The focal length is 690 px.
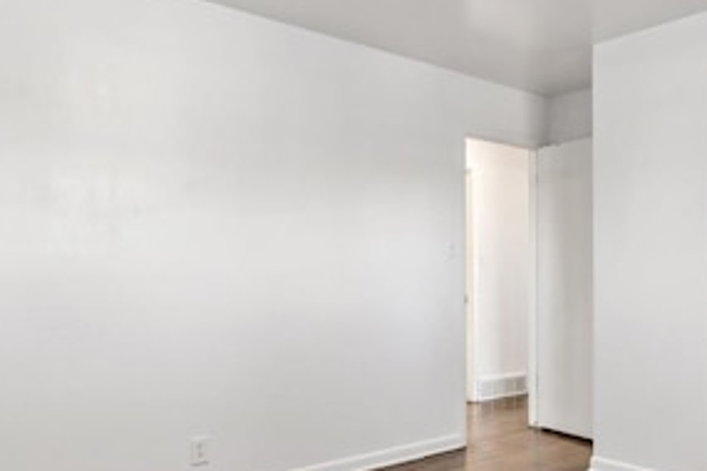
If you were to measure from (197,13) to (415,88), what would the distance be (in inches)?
58.5

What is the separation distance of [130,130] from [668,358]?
10.1 ft

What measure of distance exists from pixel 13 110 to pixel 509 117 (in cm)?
328

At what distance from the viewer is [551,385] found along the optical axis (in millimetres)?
5144

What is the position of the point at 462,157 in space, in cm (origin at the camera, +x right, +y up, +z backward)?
(81, 55, -489)

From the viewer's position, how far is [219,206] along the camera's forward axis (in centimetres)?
388

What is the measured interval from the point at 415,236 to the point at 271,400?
1422 mm

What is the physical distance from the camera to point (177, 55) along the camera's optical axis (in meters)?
3.79

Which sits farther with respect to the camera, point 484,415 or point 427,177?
point 484,415

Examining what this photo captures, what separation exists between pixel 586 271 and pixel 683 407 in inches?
62.5

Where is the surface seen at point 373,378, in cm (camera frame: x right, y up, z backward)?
(16, -91, -438)

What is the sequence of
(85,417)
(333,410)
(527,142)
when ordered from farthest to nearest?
(527,142), (333,410), (85,417)

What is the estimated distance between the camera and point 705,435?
3409 mm

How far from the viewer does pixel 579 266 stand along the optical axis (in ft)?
16.4

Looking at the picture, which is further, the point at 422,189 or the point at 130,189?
the point at 422,189

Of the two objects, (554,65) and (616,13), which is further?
(554,65)

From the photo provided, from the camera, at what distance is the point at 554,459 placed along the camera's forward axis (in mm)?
4356

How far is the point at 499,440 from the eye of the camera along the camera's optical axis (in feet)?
16.2

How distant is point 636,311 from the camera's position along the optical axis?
150 inches

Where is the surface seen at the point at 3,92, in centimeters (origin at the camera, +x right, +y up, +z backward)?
(-147, 61, -334)

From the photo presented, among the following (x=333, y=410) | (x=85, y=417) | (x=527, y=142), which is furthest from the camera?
(x=527, y=142)

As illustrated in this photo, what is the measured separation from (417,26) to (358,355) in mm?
2000

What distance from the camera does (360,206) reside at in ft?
14.4
